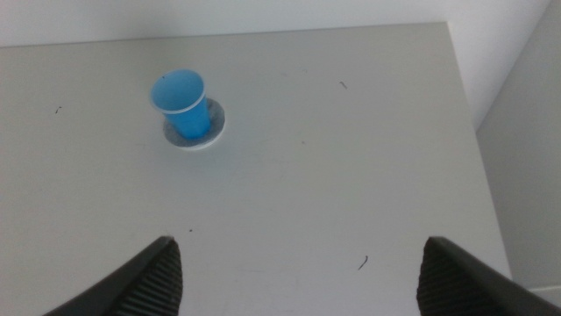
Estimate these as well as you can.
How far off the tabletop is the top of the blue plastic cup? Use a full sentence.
Measured up from the tabletop, the highest point of the blue plastic cup is at 0.080 m.

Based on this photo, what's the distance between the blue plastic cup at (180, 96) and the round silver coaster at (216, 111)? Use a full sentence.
A straight line from the blue plastic cup at (180, 96) to the round silver coaster at (216, 111) would be 0.076 m long.

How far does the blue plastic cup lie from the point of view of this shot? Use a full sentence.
The camera sees the blue plastic cup at a depth of 0.509 m.

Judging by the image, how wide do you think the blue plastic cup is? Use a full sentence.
A gripper closing on the blue plastic cup needs an opening of about 0.063 m.

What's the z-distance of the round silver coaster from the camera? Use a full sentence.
The depth of the round silver coaster is 0.575 m.

